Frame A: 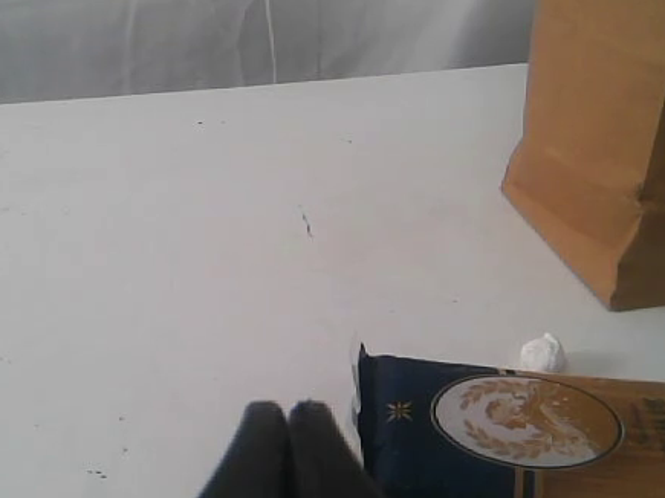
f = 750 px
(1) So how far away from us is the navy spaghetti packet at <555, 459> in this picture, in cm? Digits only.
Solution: 29.7
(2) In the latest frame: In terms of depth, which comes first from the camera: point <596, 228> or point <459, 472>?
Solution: point <459, 472>
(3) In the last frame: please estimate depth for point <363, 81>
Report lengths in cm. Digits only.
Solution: 73.5
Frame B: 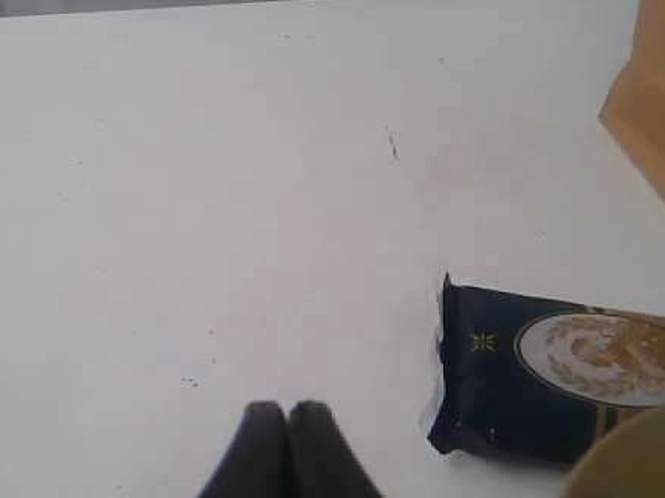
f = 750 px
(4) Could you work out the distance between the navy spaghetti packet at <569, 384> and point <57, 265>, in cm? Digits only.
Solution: 27.2
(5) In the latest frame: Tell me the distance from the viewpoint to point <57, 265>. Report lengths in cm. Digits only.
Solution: 41.3
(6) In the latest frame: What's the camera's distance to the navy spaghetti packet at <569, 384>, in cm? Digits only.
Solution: 31.0
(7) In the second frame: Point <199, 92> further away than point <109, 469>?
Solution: yes
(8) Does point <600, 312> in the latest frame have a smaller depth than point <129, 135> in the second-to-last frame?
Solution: yes
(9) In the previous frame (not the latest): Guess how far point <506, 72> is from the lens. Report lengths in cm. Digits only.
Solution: 75.7
